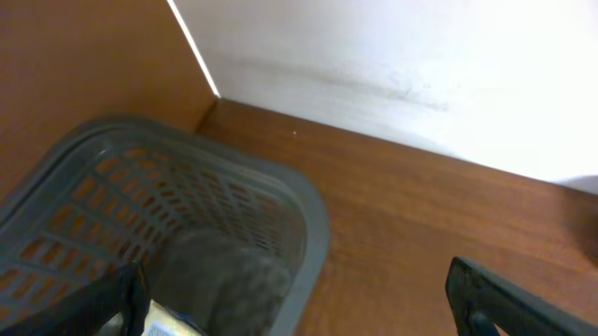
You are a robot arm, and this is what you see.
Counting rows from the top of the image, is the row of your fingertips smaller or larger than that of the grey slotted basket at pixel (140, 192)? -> larger
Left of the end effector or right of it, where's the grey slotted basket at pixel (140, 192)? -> left
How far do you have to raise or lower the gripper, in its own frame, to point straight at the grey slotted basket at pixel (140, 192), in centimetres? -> down 13.5 centimetres
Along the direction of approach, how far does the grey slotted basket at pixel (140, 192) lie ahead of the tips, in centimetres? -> about 27.7 centimetres
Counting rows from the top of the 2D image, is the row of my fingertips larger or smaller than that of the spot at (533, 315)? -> smaller
